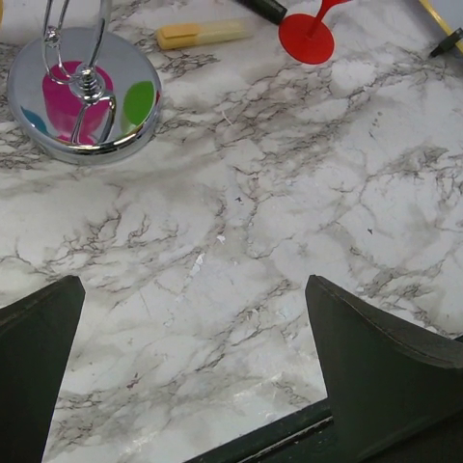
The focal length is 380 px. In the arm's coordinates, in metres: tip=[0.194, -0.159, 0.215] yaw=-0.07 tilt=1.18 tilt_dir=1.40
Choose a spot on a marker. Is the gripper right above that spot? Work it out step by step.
Marker: at (192, 34)
Where the gripper would land: (151, 322)
Error right in the picture ≈ 0.030 m
Error up in the picture ≈ 0.308 m
Picture right, in the arm's axes = (cos(yaw), sin(yaw)) = (cos(-0.07), sin(-0.07)) = (0.998, -0.070)
Picture up, in the arm's axes = (-sin(yaw), cos(yaw)) = (0.070, 0.998)
Move = error right · picture right + error up · picture up = 0.030 · (0.998, -0.070) + 0.308 · (0.070, 0.998) = (0.052, 0.305) m
Target = tip + move = (0.194, -0.159) + (0.052, 0.305) = (0.246, 0.146) m
Distance to move = √(0.052² + 0.305²) = 0.309 m
Lined up (within 0.02 m)? 0.309 ≥ 0.02, so no
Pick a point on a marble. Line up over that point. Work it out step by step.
Marble: at (357, 169)
Where the gripper would land: (151, 322)
Error right in the picture ≈ 0.228 m
Error up in the picture ≈ 0.174 m
Picture right, in the arm's axes = (cos(yaw), sin(yaw)) = (cos(-0.07), sin(-0.07)) = (0.998, -0.070)
Picture up, in the arm's axes = (-sin(yaw), cos(yaw)) = (0.070, 0.998)
Move = error right · picture right + error up · picture up = 0.228 · (0.998, -0.070) + 0.174 · (0.070, 0.998) = (0.240, 0.158) m
Target = tip + move = (0.194, -0.159) + (0.240, 0.158) = (0.434, -0.001) m
Distance to move = √(0.240² + 0.158²) = 0.287 m
Lined up already (within 0.02 m)? 0.287 ≥ 0.02, so no
